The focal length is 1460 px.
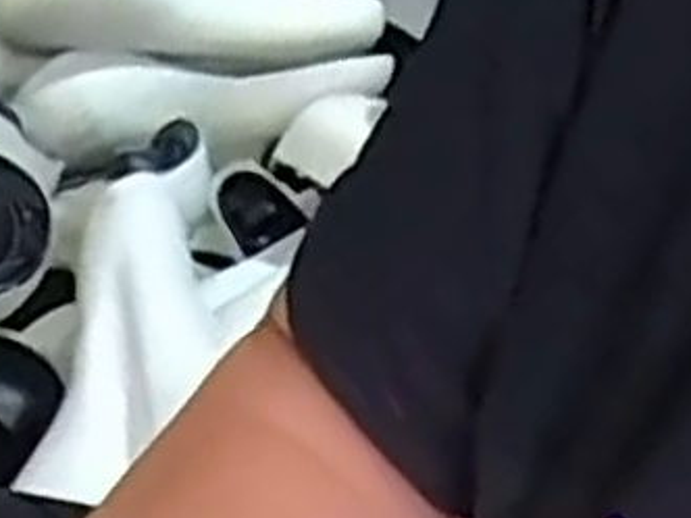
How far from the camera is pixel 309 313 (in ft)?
1.192

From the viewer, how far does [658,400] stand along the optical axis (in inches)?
9.62

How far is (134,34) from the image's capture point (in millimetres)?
907

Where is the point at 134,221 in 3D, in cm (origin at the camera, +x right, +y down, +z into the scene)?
(-10.6, -1.9, 73.6)

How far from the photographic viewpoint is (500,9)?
275mm

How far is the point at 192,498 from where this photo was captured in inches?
13.21

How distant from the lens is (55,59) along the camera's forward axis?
0.876 m

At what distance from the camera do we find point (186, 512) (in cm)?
33.1

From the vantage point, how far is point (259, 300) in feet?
2.470

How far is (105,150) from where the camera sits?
2.887 feet

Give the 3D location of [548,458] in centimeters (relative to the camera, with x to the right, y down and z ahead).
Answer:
(3.9, 3.8, 28.2)

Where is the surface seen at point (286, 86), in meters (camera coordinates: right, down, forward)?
(-0.038, -0.107, 0.928)

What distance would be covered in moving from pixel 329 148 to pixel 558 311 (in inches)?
21.03
